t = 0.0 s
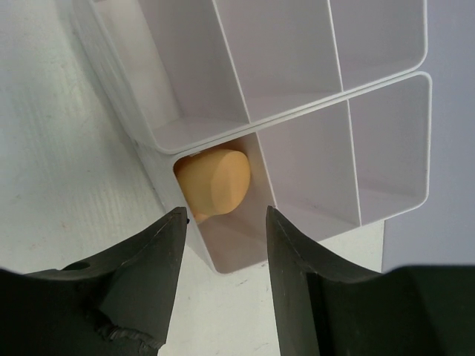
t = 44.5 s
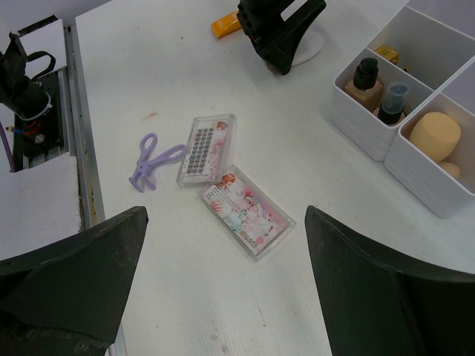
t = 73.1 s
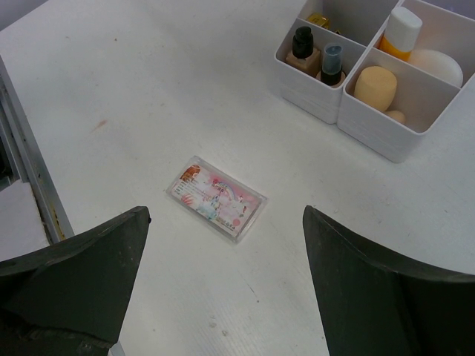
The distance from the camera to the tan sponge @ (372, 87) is 291 millimeters.
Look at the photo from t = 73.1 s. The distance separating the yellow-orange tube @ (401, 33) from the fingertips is 255 millimeters.
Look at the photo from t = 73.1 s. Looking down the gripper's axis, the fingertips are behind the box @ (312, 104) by 225 millimeters.
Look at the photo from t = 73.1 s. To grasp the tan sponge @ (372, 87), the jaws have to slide right.
